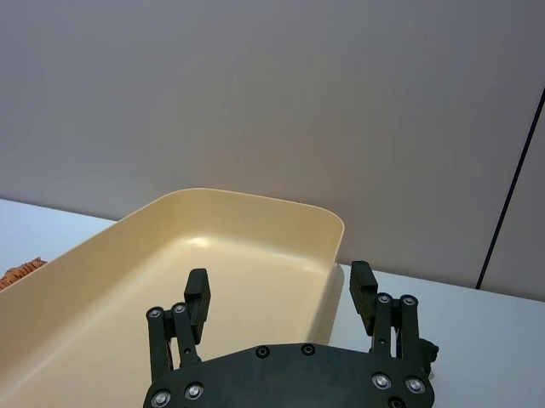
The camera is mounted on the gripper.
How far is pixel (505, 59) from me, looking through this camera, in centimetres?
Estimated at 30.3 cm.
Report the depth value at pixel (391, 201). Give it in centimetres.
Its depth is about 39.7 cm.
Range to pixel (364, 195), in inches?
16.0 in, roughly.
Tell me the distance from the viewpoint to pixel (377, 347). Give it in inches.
5.1 in, roughly.
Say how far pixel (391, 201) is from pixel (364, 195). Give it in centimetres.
I get 3.2 cm.
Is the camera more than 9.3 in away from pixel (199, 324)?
no
